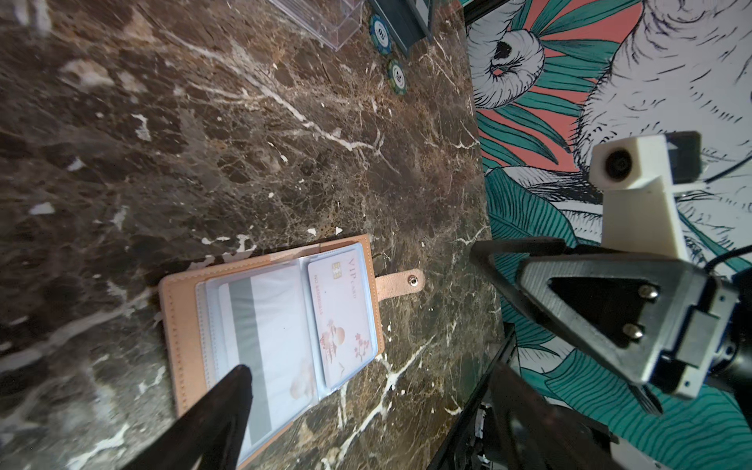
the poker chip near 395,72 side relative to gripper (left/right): Right.
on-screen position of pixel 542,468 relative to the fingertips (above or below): Below.
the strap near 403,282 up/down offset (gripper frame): Down 7.8 cm.
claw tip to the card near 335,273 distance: 11.5 cm.
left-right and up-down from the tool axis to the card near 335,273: Left 2.3 cm / down 3.4 cm.
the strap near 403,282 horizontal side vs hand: Right.
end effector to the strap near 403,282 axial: 15.2 cm.
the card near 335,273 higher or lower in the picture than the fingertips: Higher.
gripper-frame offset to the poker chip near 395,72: Right 3.8 cm / up 10.1 cm / forward 31.1 cm.
